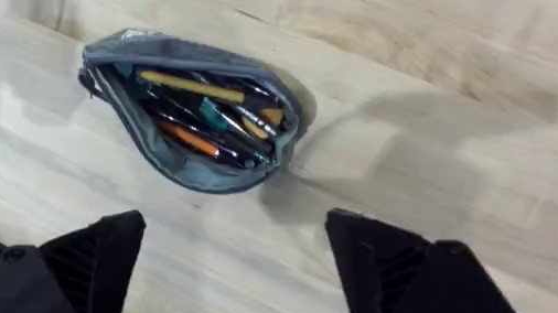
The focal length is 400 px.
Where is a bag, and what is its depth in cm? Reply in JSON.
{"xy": [135, 47], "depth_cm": 35.9}
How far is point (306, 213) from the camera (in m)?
0.431
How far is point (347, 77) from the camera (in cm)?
39.6
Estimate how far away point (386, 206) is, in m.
0.408
